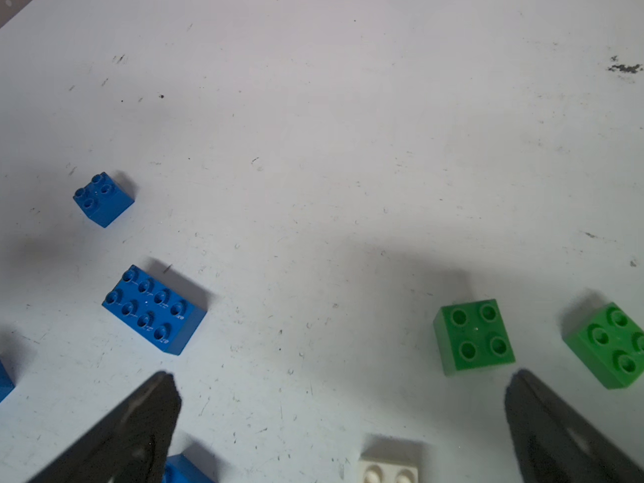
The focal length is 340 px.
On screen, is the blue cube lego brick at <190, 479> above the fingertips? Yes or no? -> no
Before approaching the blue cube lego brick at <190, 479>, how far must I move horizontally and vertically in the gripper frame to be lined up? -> 0.085 meters to the left and 0.125 meters down
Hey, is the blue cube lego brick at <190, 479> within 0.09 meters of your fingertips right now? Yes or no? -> no
